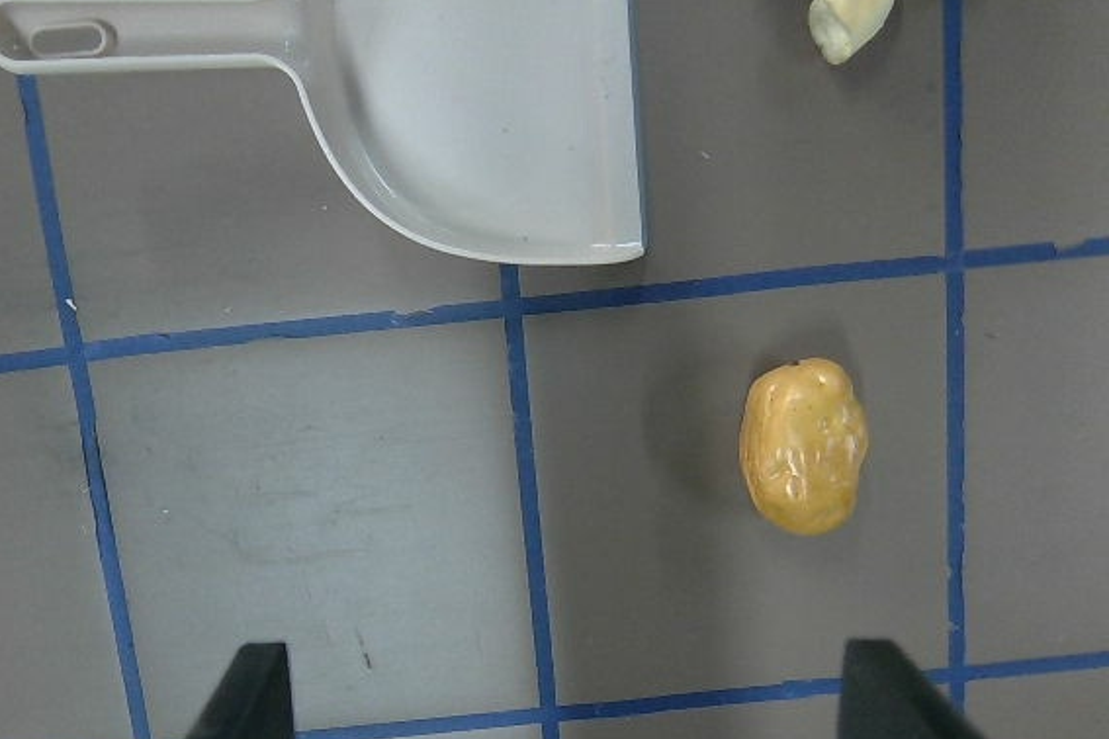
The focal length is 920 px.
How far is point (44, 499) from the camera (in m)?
0.508
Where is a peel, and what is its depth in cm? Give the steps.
Position in the image: (853, 14)
Endpoints: (808, 22), (885, 22)
Span in the image = 885 - 808 = 77 px
True span ≈ 3.6 cm
Depth = focal length · true span / span in the image = 920 · 3.6 / 77 = 43.0 cm
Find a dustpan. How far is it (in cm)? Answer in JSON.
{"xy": [484, 137], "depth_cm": 47.3}
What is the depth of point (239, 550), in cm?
51.3
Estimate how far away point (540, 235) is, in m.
0.483
